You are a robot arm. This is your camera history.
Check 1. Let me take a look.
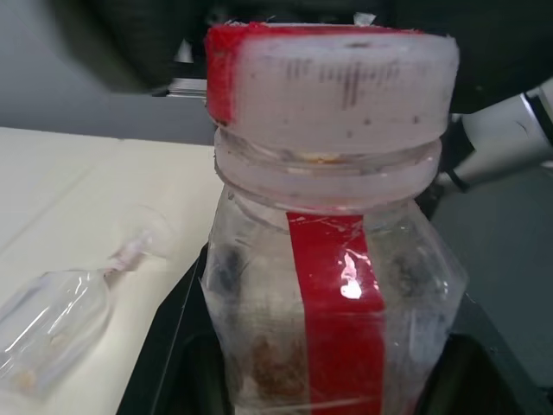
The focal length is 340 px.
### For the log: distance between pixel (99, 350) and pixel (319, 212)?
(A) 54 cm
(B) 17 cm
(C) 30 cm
(C)

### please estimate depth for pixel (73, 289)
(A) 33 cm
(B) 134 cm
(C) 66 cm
(A)

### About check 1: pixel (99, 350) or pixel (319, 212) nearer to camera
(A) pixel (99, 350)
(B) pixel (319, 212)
(B)

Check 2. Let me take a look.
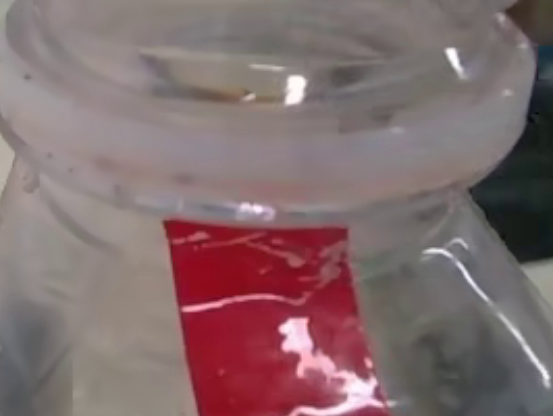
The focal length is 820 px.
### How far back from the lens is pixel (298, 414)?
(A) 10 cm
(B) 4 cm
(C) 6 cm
(C)

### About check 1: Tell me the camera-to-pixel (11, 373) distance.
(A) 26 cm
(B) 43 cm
(A)

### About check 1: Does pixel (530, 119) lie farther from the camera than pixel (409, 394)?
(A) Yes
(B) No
(A)

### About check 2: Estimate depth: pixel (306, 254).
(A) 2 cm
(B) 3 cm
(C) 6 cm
(C)

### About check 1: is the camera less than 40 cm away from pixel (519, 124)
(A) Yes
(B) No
(A)

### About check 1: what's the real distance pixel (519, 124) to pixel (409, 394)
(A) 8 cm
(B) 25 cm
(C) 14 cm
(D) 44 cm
(B)

